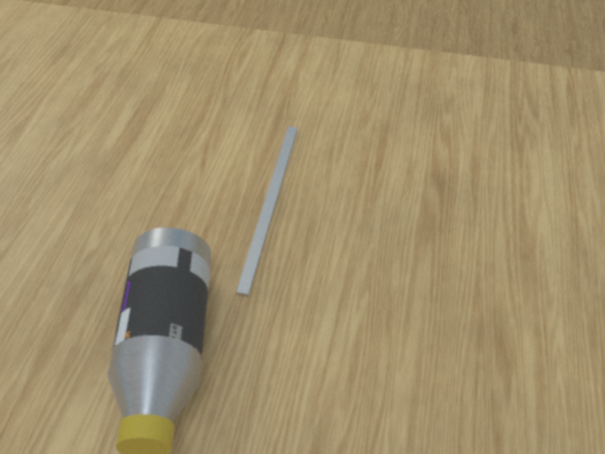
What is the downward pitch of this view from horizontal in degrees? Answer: 51°
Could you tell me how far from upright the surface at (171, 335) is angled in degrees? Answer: 63°
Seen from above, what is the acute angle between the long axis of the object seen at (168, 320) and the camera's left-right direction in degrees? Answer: 89°
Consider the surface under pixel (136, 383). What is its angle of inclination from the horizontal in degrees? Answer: 30°
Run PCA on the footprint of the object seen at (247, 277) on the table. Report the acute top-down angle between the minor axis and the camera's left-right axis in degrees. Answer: 11°
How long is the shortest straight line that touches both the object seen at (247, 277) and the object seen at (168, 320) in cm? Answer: 2.2 centimetres
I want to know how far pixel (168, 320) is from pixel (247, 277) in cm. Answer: 8.8 centimetres
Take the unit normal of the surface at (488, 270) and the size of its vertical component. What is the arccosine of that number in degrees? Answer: 0°
